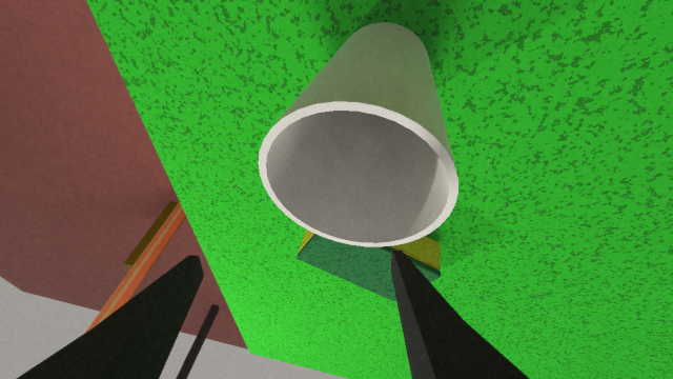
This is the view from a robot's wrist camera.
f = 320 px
> For alignment with the cup, would you move the gripper left or right?
[a] right [b] left
a
> Shift needed to aim at point (x=541, y=292), excluding any forward motion?
[a] 20.8 cm left, then 14.5 cm up [b] 20.8 cm right, then 14.5 cm up [c] 20.8 cm left, then 14.5 cm down [d] 20.8 cm right, then 14.5 cm down
d
> Before grasping point (x=501, y=262), what lateral and vertical alignment move is needed?
[a] 16.1 cm left, then 10.8 cm down [b] 16.1 cm left, then 10.8 cm up [c] 16.1 cm right, then 10.8 cm up [d] 16.1 cm right, then 10.8 cm down
d
> How far forward of the tool tip is the cup, along the tool axis?
[a] 7.4 cm [b] 16.3 cm [c] 35.8 cm
a
